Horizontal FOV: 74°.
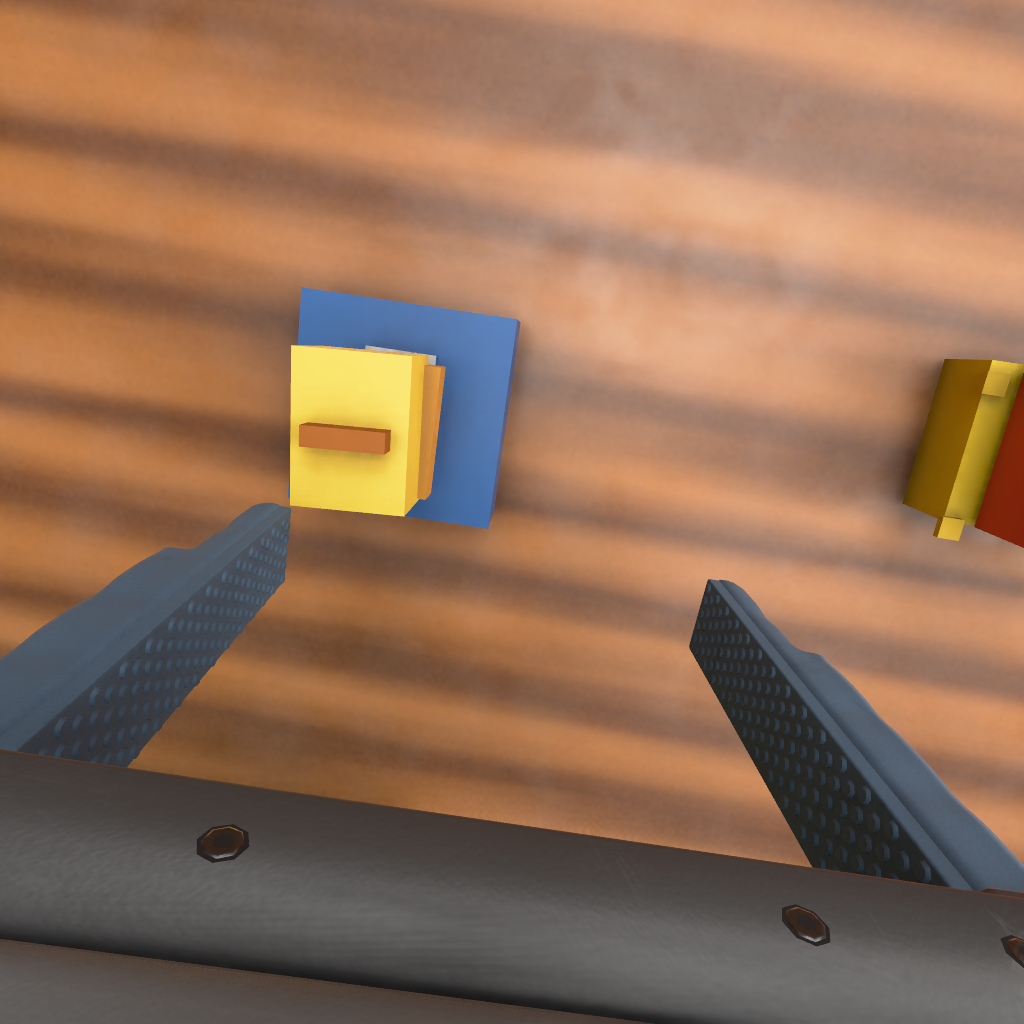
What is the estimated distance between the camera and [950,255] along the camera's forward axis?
0.26 metres

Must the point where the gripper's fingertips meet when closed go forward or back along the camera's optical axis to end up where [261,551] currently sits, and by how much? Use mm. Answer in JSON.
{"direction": "back", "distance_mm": 30}

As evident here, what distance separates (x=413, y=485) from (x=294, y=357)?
5.0 centimetres

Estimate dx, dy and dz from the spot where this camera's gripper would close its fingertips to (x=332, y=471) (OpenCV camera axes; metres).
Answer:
(-0.047, -0.032, -0.010)

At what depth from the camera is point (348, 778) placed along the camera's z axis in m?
0.33

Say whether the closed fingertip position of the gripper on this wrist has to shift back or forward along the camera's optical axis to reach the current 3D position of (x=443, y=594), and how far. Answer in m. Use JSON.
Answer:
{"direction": "forward", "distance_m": 0.098}

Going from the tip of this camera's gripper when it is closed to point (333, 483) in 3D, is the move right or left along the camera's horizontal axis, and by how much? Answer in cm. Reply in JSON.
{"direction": "left", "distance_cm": 4.7}

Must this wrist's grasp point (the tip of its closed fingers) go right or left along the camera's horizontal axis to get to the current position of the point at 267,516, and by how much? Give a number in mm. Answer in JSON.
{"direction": "left", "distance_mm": 63}

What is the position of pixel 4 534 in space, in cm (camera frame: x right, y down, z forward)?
(-23.2, 1.0, 31.0)

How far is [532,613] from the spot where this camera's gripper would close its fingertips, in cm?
10.2

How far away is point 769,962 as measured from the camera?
63mm

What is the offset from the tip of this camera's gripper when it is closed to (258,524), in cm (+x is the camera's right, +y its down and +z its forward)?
(-6.3, -1.7, -2.6)

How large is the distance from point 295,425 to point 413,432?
0.03 m

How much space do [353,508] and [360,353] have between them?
0.04m

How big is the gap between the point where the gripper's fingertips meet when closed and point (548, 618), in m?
0.10

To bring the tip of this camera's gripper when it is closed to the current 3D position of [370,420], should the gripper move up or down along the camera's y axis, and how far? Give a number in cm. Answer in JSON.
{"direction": "up", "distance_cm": 4.7}

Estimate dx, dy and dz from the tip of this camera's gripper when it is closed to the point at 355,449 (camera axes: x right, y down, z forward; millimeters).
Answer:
(-39, -38, -19)

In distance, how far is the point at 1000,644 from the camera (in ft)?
0.97

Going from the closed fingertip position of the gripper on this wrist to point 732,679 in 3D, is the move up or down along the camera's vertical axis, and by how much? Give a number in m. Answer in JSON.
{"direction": "down", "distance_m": 0.023}

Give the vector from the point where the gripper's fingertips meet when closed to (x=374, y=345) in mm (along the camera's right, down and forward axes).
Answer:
(-46, -82, 44)
